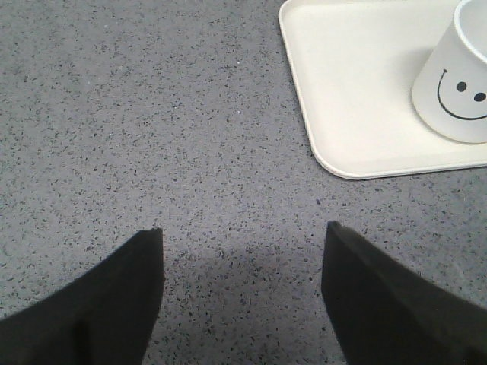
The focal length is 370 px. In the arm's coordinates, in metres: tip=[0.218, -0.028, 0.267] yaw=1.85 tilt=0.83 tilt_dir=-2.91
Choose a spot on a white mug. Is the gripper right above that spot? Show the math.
White mug: pixel (450, 84)
Where the gripper would land: (220, 321)
Error right in the picture: about 0.170 m
Error up in the picture: about 0.174 m
Picture right, in the arm's axes = (cos(yaw), sin(yaw)) = (cos(1.85), sin(1.85)) = (-0.276, 0.961)
Picture up, in the arm's axes = (-sin(yaw), cos(yaw)) = (-0.961, -0.276)
Move = error right * picture right + error up * picture up = 0.170 * (-0.276, 0.961) + 0.174 * (-0.961, -0.276) = (-0.214, 0.115) m
Goal = tip + move = (0.218, -0.028) + (-0.214, 0.115) = (0.004, 0.087) m
Distance to move = sqrt((-0.214)^2 + 0.115^2) = 0.243 m
Lined up (within 0.02 m)? 0.243 >= 0.02, so no
